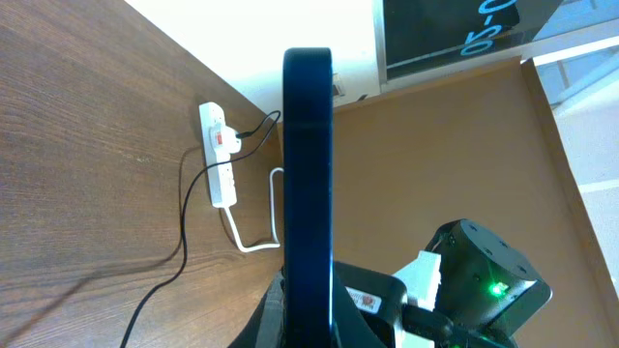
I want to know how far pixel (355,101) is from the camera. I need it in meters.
1.006m

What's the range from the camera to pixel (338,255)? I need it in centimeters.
96.2cm

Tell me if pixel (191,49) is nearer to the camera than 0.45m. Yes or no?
no

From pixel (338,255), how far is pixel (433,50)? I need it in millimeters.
662mm

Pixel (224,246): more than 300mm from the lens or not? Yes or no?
yes

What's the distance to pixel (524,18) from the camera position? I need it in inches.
33.0in

